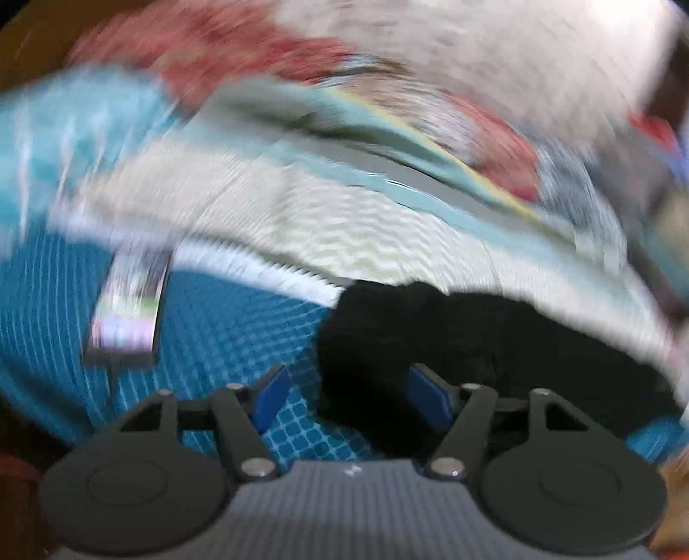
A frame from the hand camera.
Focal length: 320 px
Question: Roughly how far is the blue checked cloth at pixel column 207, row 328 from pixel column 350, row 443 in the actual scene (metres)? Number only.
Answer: 0.165

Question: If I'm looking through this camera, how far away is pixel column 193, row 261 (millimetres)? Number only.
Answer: 329

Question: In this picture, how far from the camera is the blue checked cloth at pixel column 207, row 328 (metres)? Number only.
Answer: 0.278

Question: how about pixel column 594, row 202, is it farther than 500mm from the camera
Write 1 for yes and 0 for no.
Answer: 1

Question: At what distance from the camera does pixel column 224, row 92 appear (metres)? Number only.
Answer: 0.603

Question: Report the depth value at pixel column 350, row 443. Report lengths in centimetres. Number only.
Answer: 23.8

